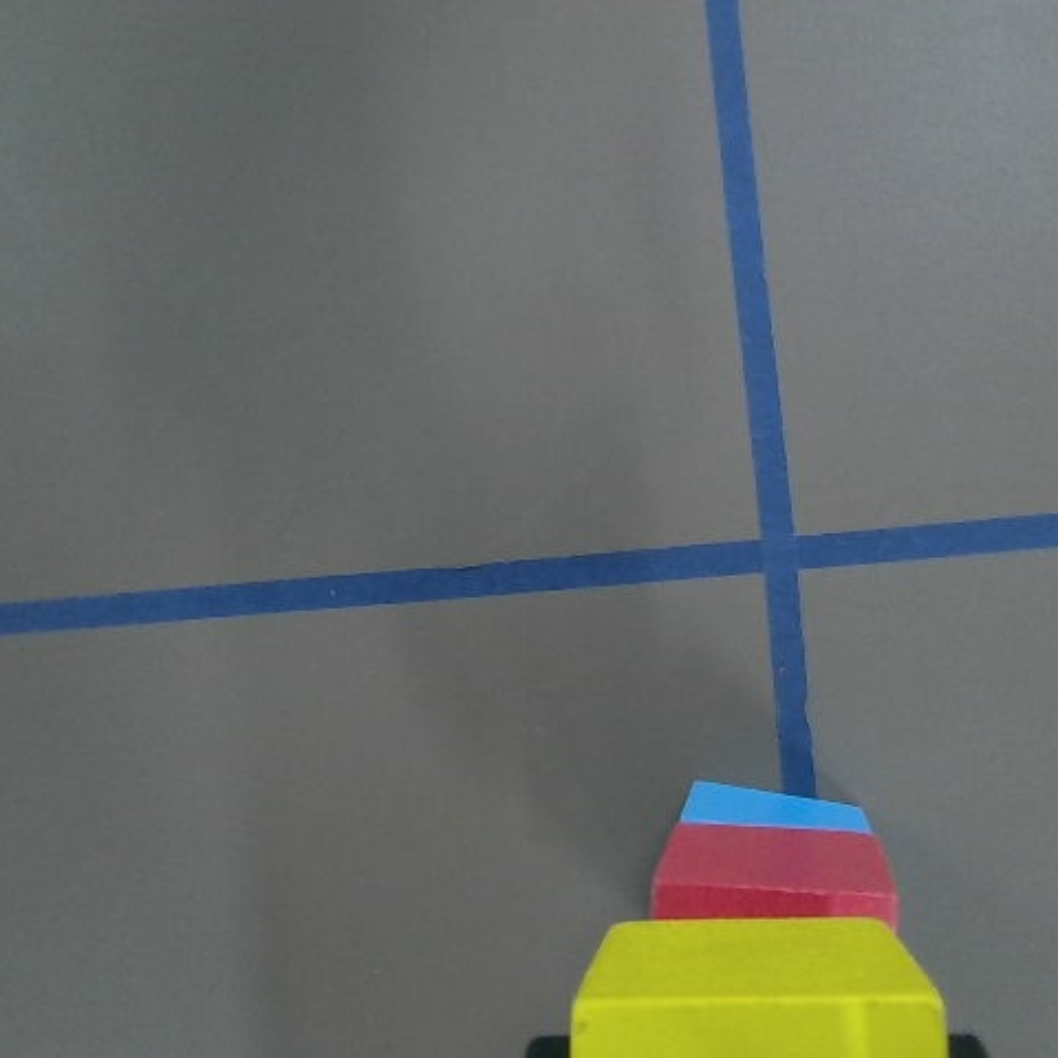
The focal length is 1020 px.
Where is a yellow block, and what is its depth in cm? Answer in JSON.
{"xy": [684, 986], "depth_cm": 15.2}
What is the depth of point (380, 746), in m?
0.310
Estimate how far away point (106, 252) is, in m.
0.322
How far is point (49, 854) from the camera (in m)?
0.316
